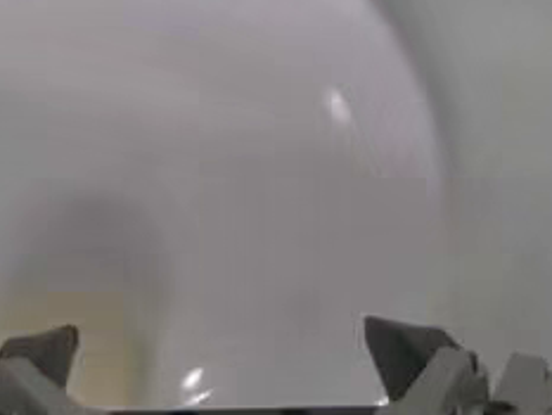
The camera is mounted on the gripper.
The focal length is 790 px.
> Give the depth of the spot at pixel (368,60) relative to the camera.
39.2cm.
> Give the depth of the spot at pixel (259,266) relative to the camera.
39.1cm.
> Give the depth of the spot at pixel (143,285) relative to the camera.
37.6cm.
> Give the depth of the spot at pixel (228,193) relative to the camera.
38.7cm.
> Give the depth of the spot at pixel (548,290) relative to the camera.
44.1cm.
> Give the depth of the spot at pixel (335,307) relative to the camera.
40.2cm.
